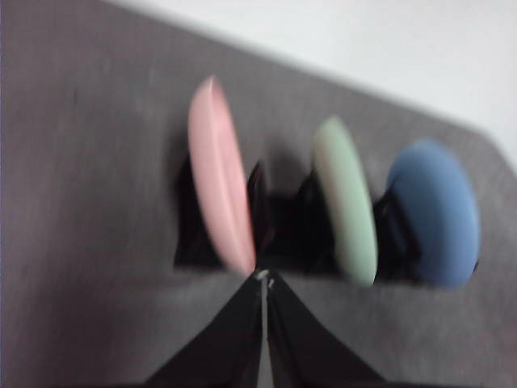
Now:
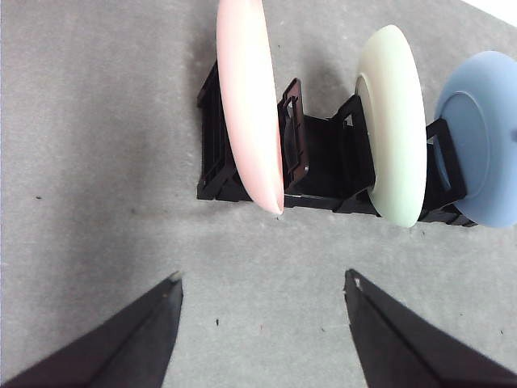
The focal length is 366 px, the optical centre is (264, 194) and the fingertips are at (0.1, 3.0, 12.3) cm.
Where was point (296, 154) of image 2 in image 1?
[263, 222]
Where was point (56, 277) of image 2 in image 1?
[38, 343]
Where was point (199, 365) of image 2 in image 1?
out of view
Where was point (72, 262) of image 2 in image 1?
[54, 328]
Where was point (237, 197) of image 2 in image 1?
[212, 265]
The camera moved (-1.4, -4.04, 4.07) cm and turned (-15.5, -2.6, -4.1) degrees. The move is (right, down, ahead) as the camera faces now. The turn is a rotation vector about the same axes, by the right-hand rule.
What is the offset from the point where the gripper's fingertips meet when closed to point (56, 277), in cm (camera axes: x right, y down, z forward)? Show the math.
Same point in image 1: (38, 343)
Lens distortion: small
Without the rotation = (38, 343) rotated by (15.5, 2.6, 4.1) degrees = (68, 220)
Disparity in y = 220 - 277 = -57 px
Pixels from centre = 220 - 194 = 26 px
Depth = (focal length * move down - pixels from centre * move ahead) / disparity = (366 * (-4.04) - 26 * 4.07) / (-57) = (-1478.64 - 105.82) / (-57) = -1584.46 / (-57) = 27.8 cm
Right of the camera = (x - centre x) * depth / focal length = (56 - 264) * 27.8 / 366 = -15.8 cm
Down from the camera = (y - centre y) * depth / focal length = (277 - 194) * 27.8 / 366 = 6.3 cm
Offset = (right, down, depth) - fingertips = (-15.8, 6.3, 27.8) - (0.1, 3.0, 12.3) = (-15.9, 3.3, 15.5) cm
Is that point where the fingertips would close? no
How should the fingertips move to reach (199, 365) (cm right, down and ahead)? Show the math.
Same point in image 1: out of view, so can't triangulate
Depth by eye ~ 30.8 cm
Right of the camera = (x - centre x) * depth / focal length = (199 - 264) * 30.8 / 366 = -5.5 cm
Down from the camera = (y - centre y) * depth / focal length = (365 - 194) * 30.8 / 366 = 14.4 cm
Offset = (right, down, depth) - fingertips = (-5.5, 14.4, 30.8) - (0.1, 3.0, 12.3) = (-5.6, 11.4, 18.5) cm
Is that point where the fingertips would close? no
